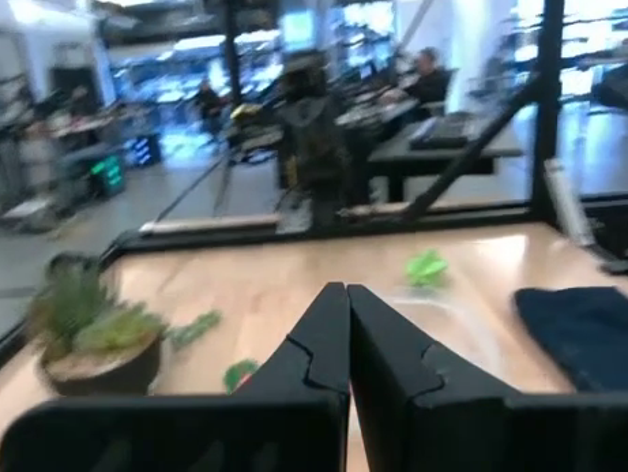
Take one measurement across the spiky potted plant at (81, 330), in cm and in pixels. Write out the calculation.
Real span ≈ 11.2 cm
Edge pixels: (29, 330), (165, 330)
Span in the image = 165 − 29 = 136 px
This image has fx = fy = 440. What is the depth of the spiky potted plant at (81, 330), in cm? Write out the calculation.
Depth = focal length × real span ÷ span in the image = 440 × 11.2 ÷ 136 = 36.2 cm
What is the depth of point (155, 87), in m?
4.723
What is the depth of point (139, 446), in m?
0.036
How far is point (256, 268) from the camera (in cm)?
66.8
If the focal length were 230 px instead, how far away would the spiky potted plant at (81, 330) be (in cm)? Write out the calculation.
Depth = focal length × real span ÷ span in the image = 230 × 11.2 ÷ 136 = 18.9 cm
